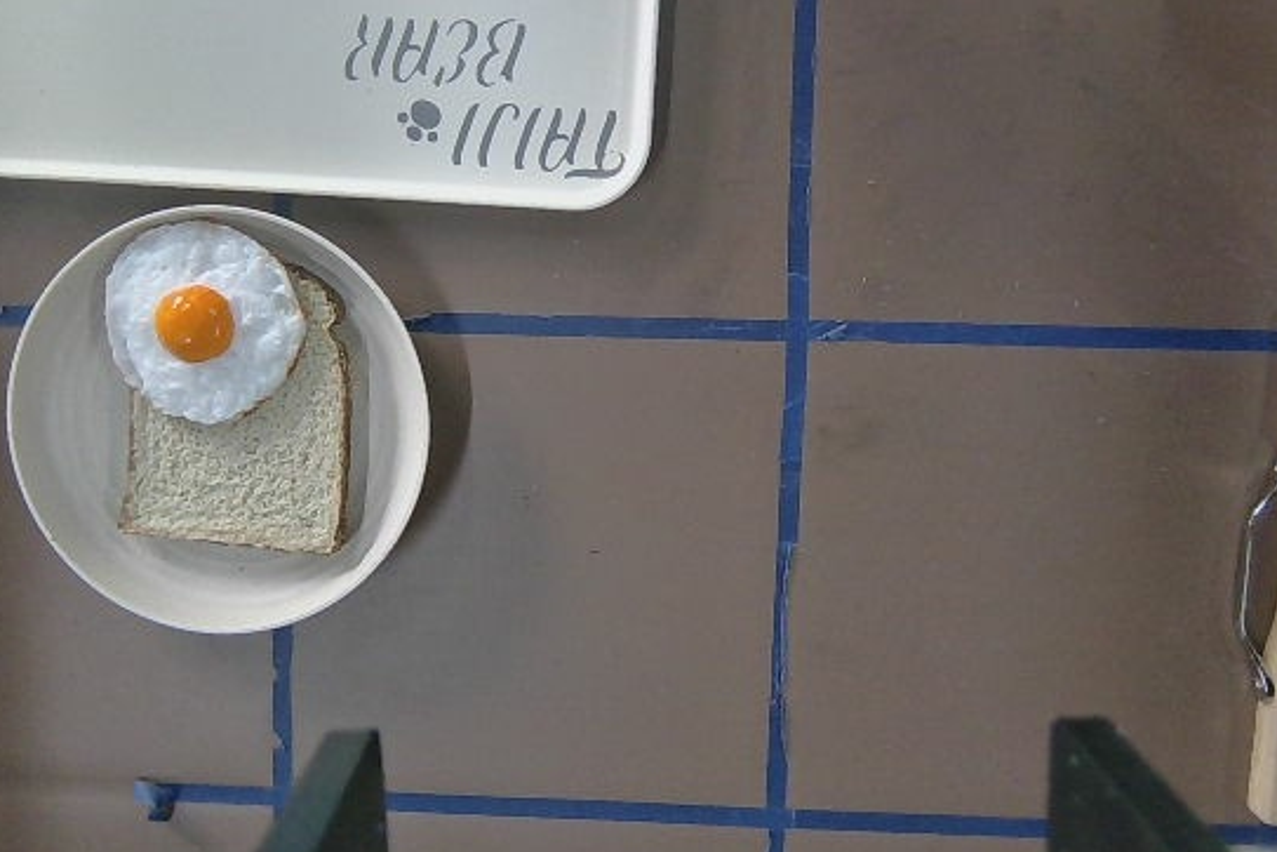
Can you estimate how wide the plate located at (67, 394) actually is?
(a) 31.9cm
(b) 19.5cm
b

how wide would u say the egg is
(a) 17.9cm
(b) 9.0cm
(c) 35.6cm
b

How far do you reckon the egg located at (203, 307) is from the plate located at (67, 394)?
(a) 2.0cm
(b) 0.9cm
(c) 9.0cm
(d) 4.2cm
c

